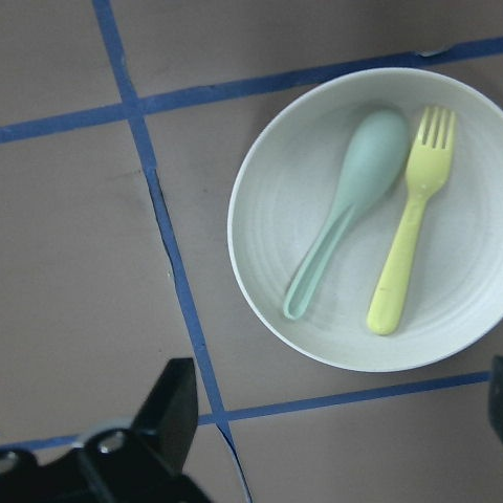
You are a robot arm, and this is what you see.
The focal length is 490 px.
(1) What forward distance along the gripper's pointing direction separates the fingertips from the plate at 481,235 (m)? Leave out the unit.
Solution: 0.189
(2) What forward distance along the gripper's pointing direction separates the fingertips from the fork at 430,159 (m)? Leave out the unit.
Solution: 0.158
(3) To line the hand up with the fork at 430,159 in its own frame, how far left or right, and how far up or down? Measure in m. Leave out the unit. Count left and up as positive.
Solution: -0.060, 0.063
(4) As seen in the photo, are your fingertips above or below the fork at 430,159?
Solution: below
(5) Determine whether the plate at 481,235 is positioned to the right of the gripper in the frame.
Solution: yes
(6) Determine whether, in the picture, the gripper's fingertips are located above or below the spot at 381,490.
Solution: above
